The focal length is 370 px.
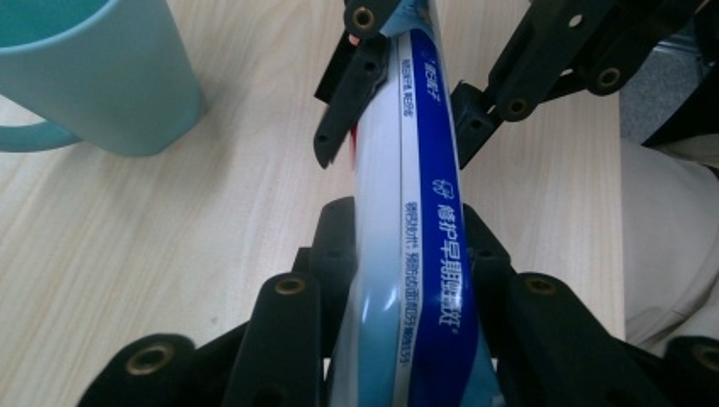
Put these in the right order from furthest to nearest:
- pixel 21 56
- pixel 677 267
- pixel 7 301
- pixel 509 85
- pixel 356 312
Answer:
pixel 677 267
pixel 7 301
pixel 21 56
pixel 509 85
pixel 356 312

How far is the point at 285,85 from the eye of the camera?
0.807ft

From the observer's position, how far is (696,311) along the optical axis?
295 millimetres

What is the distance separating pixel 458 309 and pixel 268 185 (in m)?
0.179

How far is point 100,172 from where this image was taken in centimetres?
21.6

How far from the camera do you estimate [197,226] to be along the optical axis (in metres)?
0.212

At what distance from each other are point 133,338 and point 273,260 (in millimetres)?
82

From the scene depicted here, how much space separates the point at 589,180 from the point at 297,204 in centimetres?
19.1

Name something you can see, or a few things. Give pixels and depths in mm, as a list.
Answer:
- toothpaste tube (424,211): 68 mm

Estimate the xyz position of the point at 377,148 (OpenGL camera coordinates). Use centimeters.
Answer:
(0.4, 1.2, -7.7)

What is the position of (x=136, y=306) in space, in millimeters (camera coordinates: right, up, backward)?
(-120, -55, -196)

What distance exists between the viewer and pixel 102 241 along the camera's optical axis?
205 mm

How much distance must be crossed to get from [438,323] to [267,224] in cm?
16.8

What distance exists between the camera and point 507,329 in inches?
2.72

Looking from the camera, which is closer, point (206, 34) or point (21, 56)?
point (21, 56)

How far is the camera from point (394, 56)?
0.290 feet

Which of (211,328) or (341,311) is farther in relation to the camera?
(211,328)

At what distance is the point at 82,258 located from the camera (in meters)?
0.201
